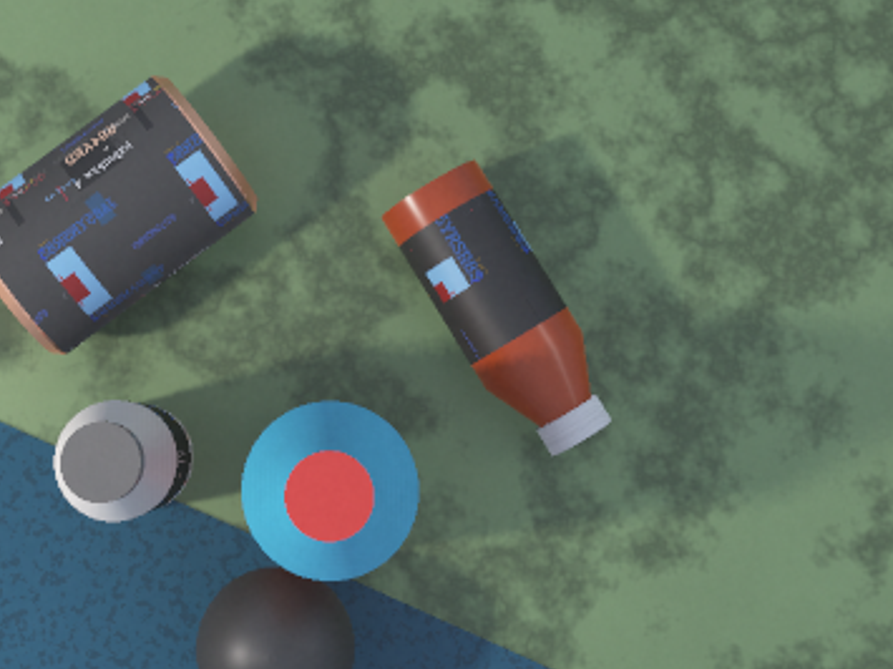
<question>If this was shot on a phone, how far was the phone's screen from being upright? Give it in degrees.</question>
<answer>85°.</answer>
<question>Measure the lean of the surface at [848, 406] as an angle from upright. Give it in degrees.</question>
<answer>90°.</answer>
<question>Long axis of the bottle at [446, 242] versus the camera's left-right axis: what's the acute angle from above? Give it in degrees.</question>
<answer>59°.</answer>
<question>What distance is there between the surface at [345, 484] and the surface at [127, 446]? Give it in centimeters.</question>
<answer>10 centimeters.</answer>
